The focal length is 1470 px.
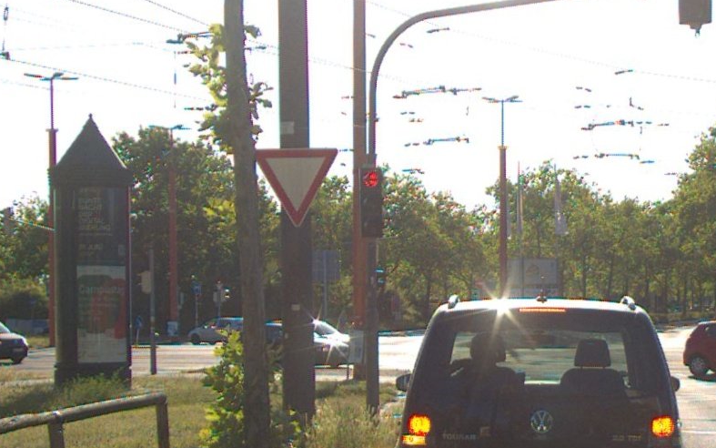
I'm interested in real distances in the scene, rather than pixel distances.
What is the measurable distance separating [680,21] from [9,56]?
10.8 metres

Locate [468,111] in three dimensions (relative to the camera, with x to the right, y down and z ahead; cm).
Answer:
(244, -238, 3271)

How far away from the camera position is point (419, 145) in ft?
110

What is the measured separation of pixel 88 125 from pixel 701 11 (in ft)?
57.9

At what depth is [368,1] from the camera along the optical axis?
4094 cm

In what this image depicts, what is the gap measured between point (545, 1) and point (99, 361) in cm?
1591

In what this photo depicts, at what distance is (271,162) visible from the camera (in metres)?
14.7

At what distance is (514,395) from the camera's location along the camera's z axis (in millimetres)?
9661

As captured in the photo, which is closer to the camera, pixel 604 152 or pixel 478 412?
pixel 478 412

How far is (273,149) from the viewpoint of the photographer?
15.0 m

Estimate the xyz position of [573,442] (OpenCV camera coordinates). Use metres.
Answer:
(1.17, 1.14, 7.90)

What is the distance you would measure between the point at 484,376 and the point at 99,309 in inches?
857

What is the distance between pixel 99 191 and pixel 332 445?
1781 centimetres

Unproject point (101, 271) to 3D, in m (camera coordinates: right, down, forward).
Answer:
(-5.15, 0.95, 30.80)

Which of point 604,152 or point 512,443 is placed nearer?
point 512,443

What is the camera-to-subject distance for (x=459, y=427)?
794 cm

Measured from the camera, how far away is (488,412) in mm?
7920

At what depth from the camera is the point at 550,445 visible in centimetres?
794

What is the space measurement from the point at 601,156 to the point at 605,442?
96.4 ft

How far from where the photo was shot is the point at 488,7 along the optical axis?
17845mm
